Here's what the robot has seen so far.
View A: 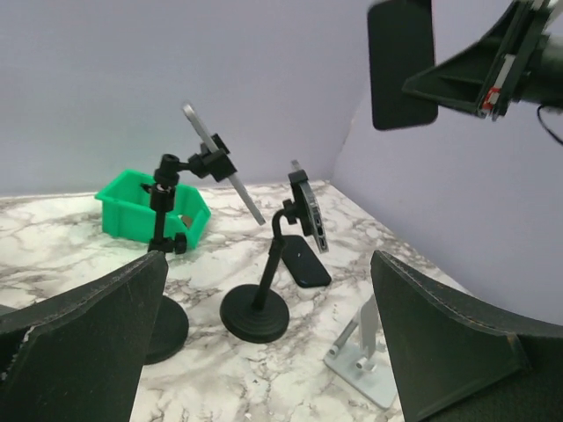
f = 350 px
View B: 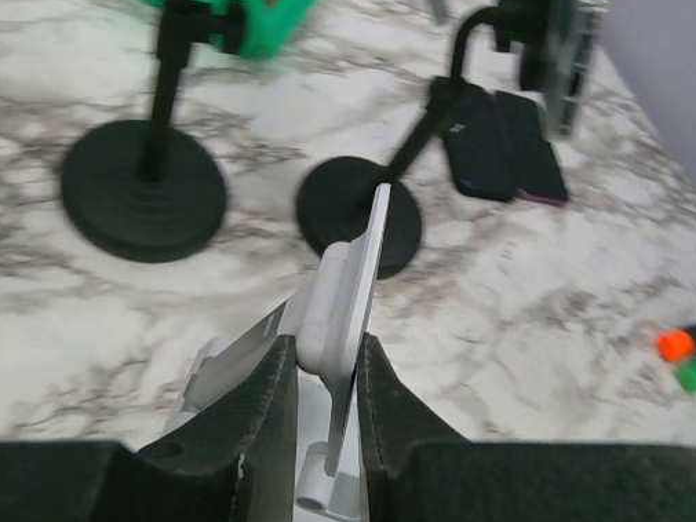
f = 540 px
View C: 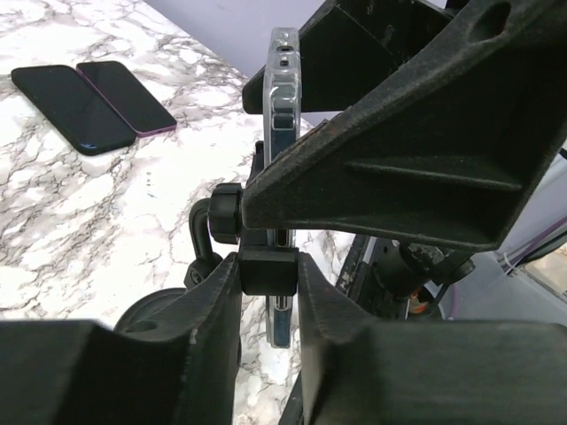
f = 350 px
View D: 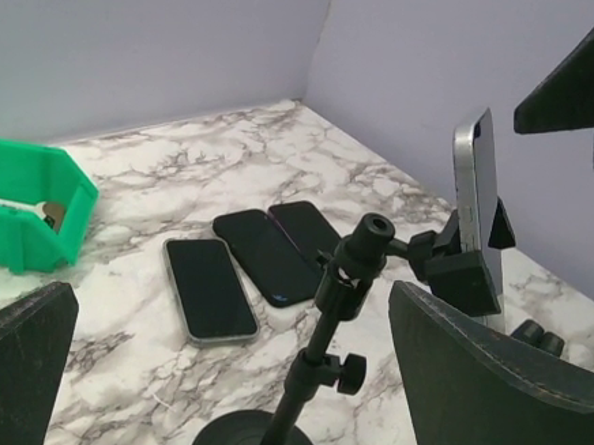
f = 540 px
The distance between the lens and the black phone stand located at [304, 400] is 0.346 m.
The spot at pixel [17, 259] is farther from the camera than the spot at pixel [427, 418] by 0.373 m.
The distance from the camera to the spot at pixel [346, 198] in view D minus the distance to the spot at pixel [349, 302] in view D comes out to 0.496 m.
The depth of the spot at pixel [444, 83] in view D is 0.846 m.
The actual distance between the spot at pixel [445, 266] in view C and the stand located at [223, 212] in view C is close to 0.341 m.
